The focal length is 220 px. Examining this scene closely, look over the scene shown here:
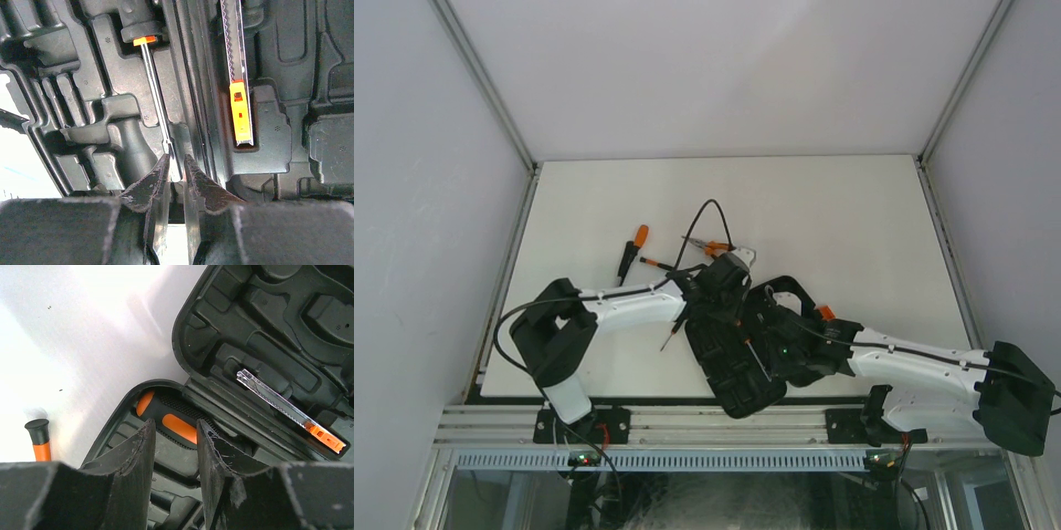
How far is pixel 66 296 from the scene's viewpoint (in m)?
0.151

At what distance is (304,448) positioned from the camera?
179mm

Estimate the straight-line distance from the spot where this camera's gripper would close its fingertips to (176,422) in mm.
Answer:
7

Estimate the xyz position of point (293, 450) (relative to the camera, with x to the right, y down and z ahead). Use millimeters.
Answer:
(97, 45, 181)

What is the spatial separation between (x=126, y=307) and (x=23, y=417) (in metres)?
0.119

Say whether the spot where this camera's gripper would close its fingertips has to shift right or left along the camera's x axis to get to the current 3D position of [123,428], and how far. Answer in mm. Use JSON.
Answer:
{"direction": "left", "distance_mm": 40}

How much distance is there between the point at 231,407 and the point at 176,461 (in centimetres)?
6.4

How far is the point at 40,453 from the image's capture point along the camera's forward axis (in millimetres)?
170

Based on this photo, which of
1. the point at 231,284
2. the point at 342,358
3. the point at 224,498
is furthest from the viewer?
the point at 342,358

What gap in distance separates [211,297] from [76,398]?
0.427ft

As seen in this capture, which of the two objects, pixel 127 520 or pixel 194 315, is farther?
pixel 194 315

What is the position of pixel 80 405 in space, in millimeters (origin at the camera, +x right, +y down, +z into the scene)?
(-79, 7, 173)

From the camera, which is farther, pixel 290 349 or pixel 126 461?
pixel 290 349

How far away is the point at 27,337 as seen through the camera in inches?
6.07

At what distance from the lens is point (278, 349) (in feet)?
0.579

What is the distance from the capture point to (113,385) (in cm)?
17.3

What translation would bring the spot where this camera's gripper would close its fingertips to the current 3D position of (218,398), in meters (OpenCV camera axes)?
(0.031, -0.018, 0.007)

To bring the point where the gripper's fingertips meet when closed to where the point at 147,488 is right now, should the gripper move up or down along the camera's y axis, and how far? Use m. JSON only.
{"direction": "down", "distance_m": 0.028}

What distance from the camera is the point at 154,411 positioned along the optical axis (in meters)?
0.156

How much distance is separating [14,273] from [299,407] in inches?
9.58

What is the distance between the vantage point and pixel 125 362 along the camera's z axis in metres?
0.169

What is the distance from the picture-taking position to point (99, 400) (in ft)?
0.572

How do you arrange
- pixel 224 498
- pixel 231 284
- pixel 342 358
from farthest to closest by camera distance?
1. pixel 342 358
2. pixel 231 284
3. pixel 224 498

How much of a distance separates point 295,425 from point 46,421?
0.203 m

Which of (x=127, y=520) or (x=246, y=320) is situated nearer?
(x=127, y=520)

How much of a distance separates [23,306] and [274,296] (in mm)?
179

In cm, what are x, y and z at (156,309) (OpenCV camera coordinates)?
(-1.7, -6.7, 16.2)
